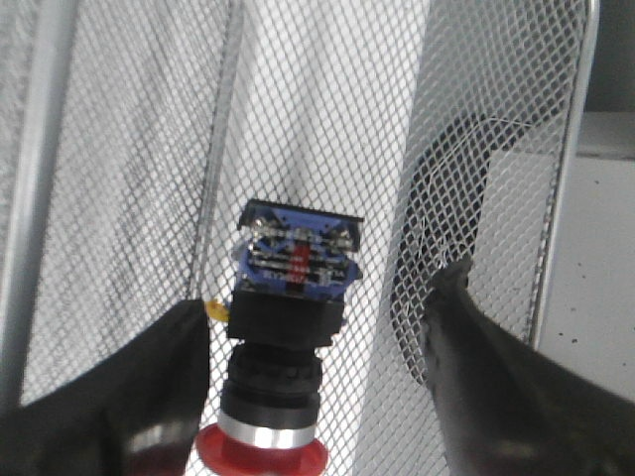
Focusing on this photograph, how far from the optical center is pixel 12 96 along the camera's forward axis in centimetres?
21.9

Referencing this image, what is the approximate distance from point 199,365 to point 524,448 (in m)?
0.064

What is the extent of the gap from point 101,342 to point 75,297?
25 millimetres

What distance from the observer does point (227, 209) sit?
9.73 inches

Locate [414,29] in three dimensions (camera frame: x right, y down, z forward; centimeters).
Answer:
(4.9, -9.6, 25.1)

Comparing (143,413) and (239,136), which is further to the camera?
(239,136)

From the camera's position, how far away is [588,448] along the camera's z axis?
6.0 cm

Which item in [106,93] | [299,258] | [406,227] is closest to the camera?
[299,258]

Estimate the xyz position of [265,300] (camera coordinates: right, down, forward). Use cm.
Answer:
(-1.4, 2.3, 13.1)

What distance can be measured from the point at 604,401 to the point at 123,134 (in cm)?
22.0

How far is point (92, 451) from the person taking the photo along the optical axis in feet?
0.214

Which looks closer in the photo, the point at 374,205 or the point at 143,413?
the point at 143,413

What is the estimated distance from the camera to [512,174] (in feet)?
0.666

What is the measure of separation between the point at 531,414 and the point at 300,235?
2.83 inches

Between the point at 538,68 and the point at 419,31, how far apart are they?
2.81 inches

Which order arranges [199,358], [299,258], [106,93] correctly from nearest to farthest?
[199,358]
[299,258]
[106,93]

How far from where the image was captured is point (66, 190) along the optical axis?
23.1 cm

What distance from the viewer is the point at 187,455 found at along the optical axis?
9.9 cm

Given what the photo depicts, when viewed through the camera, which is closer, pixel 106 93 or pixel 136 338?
pixel 136 338

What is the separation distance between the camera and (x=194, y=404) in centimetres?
10.1

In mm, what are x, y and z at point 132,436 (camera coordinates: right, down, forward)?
(-28, 34, 75)

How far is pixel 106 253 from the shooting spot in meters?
0.232

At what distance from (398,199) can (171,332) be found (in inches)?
6.98
